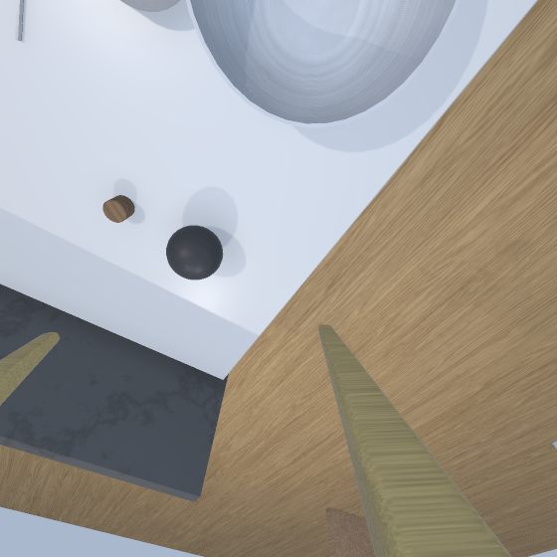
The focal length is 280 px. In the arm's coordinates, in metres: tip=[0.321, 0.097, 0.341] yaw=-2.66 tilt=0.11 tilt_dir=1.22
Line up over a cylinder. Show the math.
Cylinder: at (118, 208)
Going straight down, the gripper lands at: (254, 187)
Error right in the image ≈ -0.157 m
Error up in the image ≈ -0.020 m
Image right, in the arm's axes = (cos(yaw), sin(yaw)) = (cos(-2.66), sin(-2.66)) = (-0.886, -0.463)
Image up, in the arm's axes = (-sin(yaw), cos(yaw)) = (0.463, -0.886)
Move = error right × image right + error up × image up = -0.157 × (-0.886, -0.463) + (-0.020) × (0.463, -0.886) = (0.130, 0.090) m
Goal = tip + move = (0.321, 0.097) + (0.130, 0.090) = (0.451, 0.187) m
Length of the move = √(0.130² + 0.090²) = 0.158 m
Lined up already (within 0.02 m)? 0.158 ≥ 0.02, so no
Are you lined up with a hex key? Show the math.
Hex key: at (19, 20)
Going straight down, the gripper lands at: (254, 187)
Error right in the image ≈ -0.212 m
Error up in the image ≈ 0.148 m
Image right, in the arm's axes = (cos(yaw), sin(yaw)) = (cos(-2.66), sin(-2.66)) = (-0.886, -0.463)
Image up, in the arm's axes = (-sin(yaw), cos(yaw)) = (0.463, -0.886)
Move = error right × image right + error up × image up = -0.212 × (-0.886, -0.463) + 0.148 × (0.463, -0.886) = (0.256, -0.033) m
Goal = tip + move = (0.321, 0.097) + (0.256, -0.033) = (0.577, 0.064) m
Length of the move = √(0.256² + (-0.033)²) = 0.258 m
Lined up (within 0.02 m)? 0.258 ≥ 0.02, so no
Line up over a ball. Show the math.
Ball: at (194, 253)
Going straight down, the gripper lands at: (254, 187)
Error right in the image ≈ -0.063 m
Error up in the image ≈ -0.057 m
Image right, in the arm's axes = (cos(yaw), sin(yaw)) = (cos(-2.66), sin(-2.66)) = (-0.886, -0.463)
Image up, in the arm's axes = (-sin(yaw), cos(yaw)) = (0.463, -0.886)
Move = error right × image right + error up × image up = -0.063 × (-0.886, -0.463) + (-0.057) × (0.463, -0.886) = (0.029, 0.080) m
Goal = tip + move = (0.321, 0.097) + (0.029, 0.080) = (0.350, 0.177) m
Length of the move = √(0.029² + 0.080²) = 0.085 m
Lined up already (within 0.02 m)? 0.085 ≥ 0.02, so no
